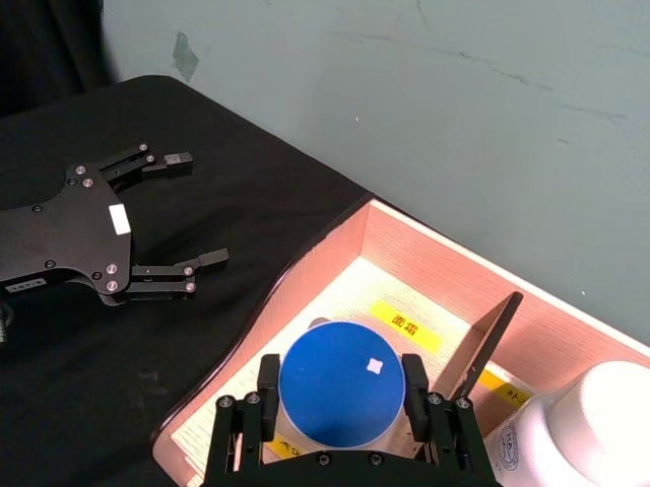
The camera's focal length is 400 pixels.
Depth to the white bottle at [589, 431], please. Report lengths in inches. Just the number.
4.8

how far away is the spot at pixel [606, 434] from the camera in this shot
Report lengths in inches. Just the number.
4.7

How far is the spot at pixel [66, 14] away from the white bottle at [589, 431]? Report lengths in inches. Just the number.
34.0

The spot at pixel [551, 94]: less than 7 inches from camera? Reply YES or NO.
NO

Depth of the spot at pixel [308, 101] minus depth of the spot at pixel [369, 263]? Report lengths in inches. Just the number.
7.7

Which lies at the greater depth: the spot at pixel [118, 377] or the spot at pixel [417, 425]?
spot at pixel [118, 377]

